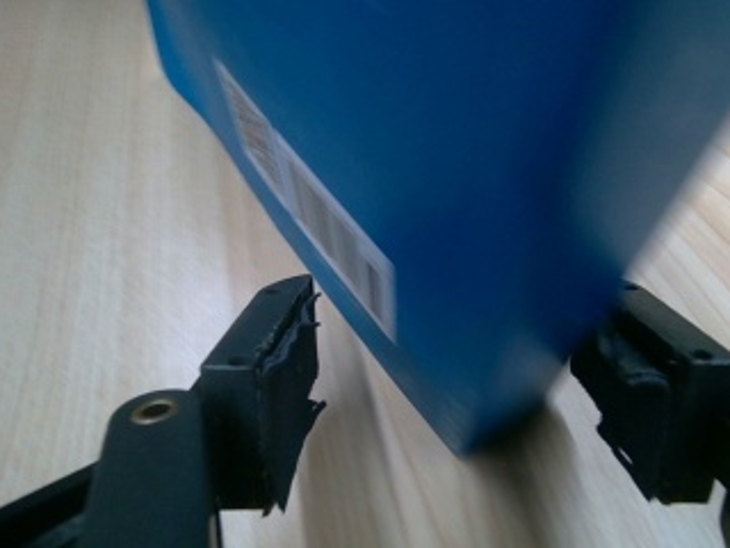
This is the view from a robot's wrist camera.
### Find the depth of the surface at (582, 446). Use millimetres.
~105 mm

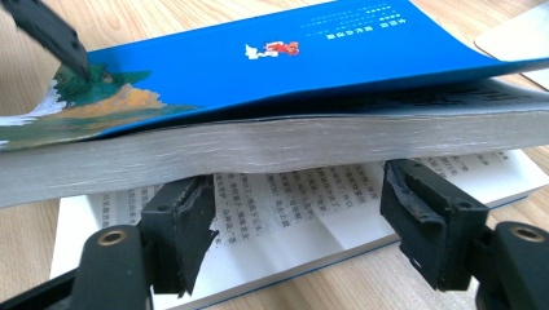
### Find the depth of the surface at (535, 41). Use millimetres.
~219 mm

